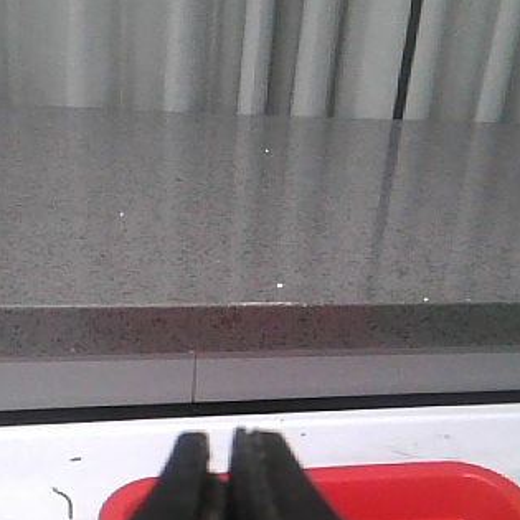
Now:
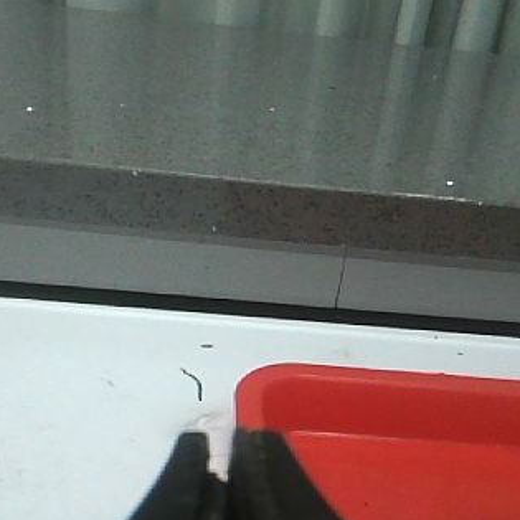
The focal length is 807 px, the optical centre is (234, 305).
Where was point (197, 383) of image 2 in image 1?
[67, 501]
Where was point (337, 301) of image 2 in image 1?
[194, 395]
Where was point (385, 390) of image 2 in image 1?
hidden
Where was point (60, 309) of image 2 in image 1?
out of view
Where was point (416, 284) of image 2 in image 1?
[261, 376]
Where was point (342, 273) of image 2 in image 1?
[195, 371]
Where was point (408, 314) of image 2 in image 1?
[257, 401]
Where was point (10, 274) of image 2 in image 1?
out of view
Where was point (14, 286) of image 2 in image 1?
out of view
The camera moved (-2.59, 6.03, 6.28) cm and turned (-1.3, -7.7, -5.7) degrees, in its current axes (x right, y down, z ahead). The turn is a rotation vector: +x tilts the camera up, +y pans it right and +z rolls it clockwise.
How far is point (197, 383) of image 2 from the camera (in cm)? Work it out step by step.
Match in image 1: (67, 501)
Lens distortion: small
Without the rotation = (67, 501) rotated by (1.3, 7.7, 5.7) degrees = (161, 466)
Disparity in y = 466 - 383 = 83 px
Pixels from centre = 466 - 305 = 161 px
Depth = (focal length × move down - pixels from centre × move ahead) / disparity = (807 × 6.03 - 161 × 6.28) / 83 = (4866.21 - 1011.08) / 83 = 3855.13 / 83 = 46.4 cm
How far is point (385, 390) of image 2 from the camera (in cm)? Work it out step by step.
Match in image 1: hidden, so can't triangulate
Depth by eye ≈ 43.1 cm
